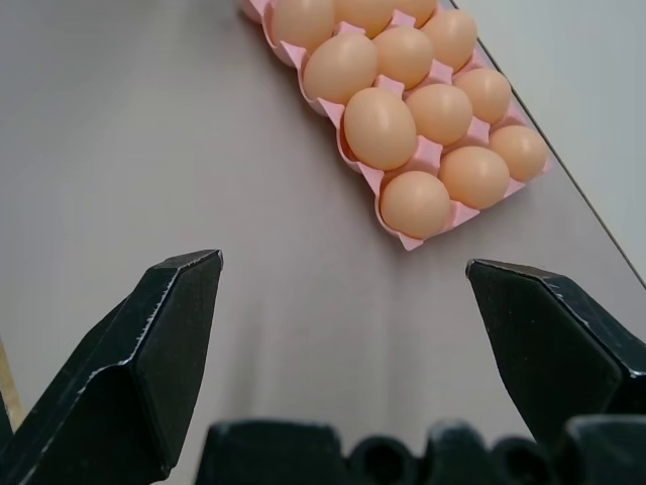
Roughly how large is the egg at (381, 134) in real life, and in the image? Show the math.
Physical size: about 4.9 cm
Edge pixels: (360, 91), (398, 167)
Size in the image = sqrt((398 - 360)^2 + (167 - 91)^2) = 85 px
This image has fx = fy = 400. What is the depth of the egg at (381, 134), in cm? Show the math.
Distance = focal length * physical size / size in the image = 400 * 4.9 / 85 = 23.1 cm
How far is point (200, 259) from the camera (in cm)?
8.6
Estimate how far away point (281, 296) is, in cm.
21.6
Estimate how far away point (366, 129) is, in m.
0.222
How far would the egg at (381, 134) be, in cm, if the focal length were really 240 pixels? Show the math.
Distance = focal length * physical size / size in the image = 240 * 4.9 / 85 = 13.8 cm
